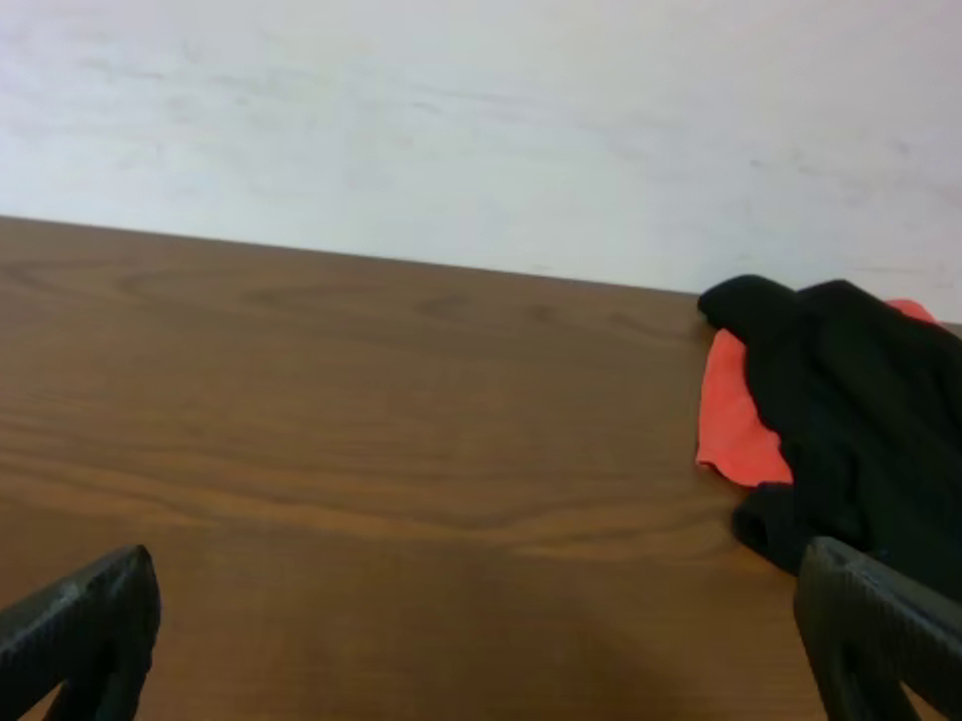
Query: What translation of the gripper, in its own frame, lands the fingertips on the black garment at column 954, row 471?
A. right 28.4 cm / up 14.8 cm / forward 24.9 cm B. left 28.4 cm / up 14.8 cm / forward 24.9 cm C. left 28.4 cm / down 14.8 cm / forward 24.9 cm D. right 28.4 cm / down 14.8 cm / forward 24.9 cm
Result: D.
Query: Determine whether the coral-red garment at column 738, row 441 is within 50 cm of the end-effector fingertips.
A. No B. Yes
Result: B.
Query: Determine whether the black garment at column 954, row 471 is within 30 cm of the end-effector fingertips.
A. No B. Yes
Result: A.
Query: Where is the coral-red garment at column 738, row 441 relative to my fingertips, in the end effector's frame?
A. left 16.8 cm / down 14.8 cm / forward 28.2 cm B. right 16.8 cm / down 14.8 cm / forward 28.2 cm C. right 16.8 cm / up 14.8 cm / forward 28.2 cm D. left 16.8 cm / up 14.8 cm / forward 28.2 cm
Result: B.
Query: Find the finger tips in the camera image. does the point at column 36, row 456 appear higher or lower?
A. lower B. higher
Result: B.
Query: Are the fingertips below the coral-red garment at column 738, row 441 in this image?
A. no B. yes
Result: B.
